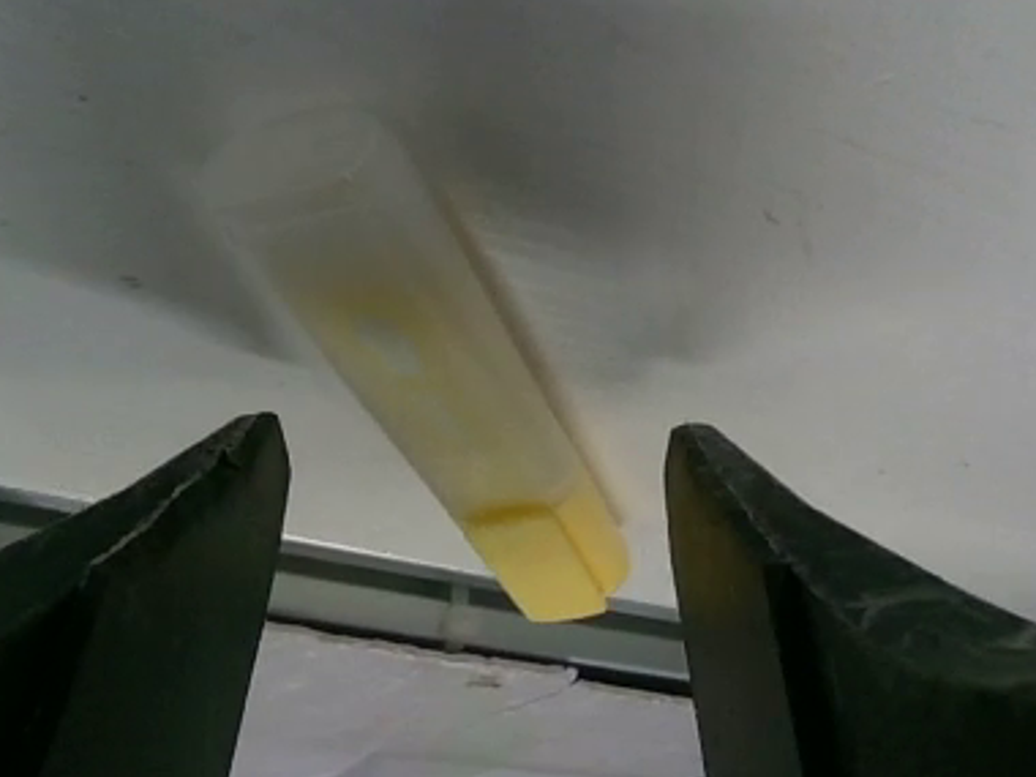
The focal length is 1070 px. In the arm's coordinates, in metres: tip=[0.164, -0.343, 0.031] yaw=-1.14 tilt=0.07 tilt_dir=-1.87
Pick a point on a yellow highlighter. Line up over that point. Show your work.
Yellow highlighter: at (325, 200)
Going straight down, the gripper lands at: (470, 433)
Offset right in the picture ~ -0.014 m
Offset up in the picture ~ 0.041 m
Picture right, in the arm's axes = (cos(yaw), sin(yaw)) = (cos(-1.14), sin(-1.14)) = (0.418, -0.909)
Picture up, in the arm's axes = (-sin(yaw), cos(yaw)) = (0.909, 0.418)
Move = offset right * picture right + offset up * picture up = -0.014 * (0.418, -0.909) + 0.041 * (0.909, 0.418) = (0.031, 0.030) m
Goal = tip + move = (0.164, -0.343) + (0.031, 0.030) = (0.195, -0.313) m
Length of the move = sqrt(0.031**2 + 0.030**2) = 0.043 m
Lined up before moving (within 0.02 m)? 0.043 >= 0.02, so no
